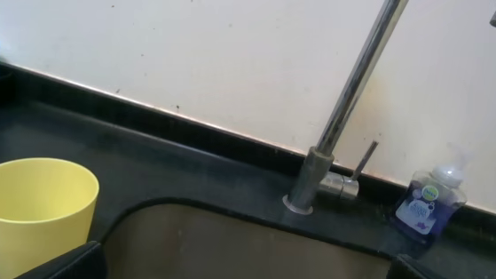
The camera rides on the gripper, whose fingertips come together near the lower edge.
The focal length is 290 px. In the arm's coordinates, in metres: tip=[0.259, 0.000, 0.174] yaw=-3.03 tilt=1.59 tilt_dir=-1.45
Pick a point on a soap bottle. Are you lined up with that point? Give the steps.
Soap bottle: at (429, 200)
Where the gripper would land if it went straight down: below the picture
Offset right in the picture ~ 0.297 m
Offset up in the picture ~ 0.286 m
Picture right, in the arm's axes = (cos(yaw), sin(yaw)) = (cos(-3.03), sin(-3.03)) = (-0.994, -0.111)
Picture up, in the arm's axes = (-sin(yaw), cos(yaw)) = (0.111, -0.994)
Move = offset right * picture right + offset up * picture up = 0.297 * (-0.994, -0.111) + 0.286 * (0.111, -0.994) = (-0.263, -0.317) m
Goal = tip + move = (0.259, 0.000) + (-0.263, -0.317) = (-0.004, -0.317) m
Length of the move = sqrt((-0.263)**2 + (-0.317)**2) = 0.412 m
Lined up (within 0.02 m)? 0.412 >= 0.02, so no
